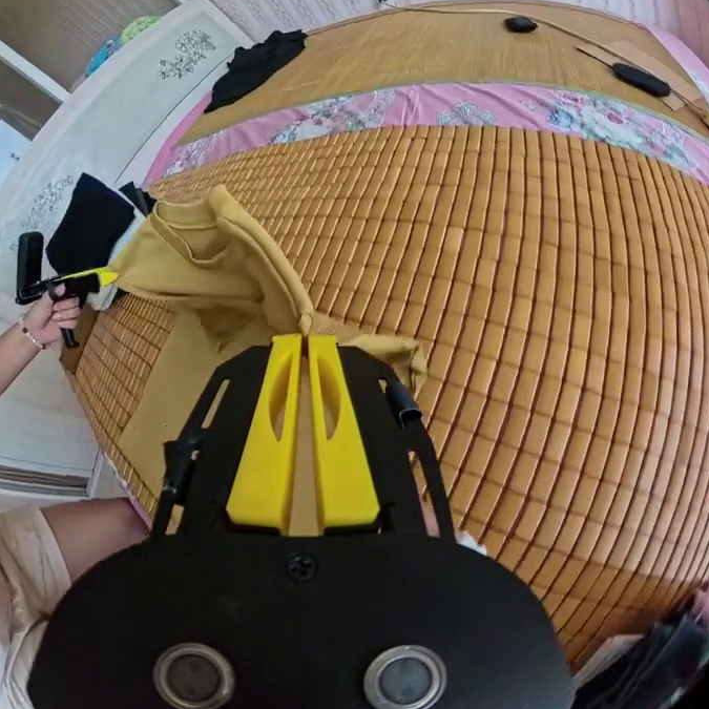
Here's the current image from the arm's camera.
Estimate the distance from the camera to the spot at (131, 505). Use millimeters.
422
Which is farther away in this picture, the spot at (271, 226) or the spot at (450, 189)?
spot at (271, 226)
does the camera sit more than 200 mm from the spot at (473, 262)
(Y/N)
Y
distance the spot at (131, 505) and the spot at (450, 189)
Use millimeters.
764
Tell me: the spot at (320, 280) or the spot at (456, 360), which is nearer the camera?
spot at (456, 360)
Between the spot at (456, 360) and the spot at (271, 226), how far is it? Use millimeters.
369
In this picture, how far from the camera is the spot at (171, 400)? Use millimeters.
413
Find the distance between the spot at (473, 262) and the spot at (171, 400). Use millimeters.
476
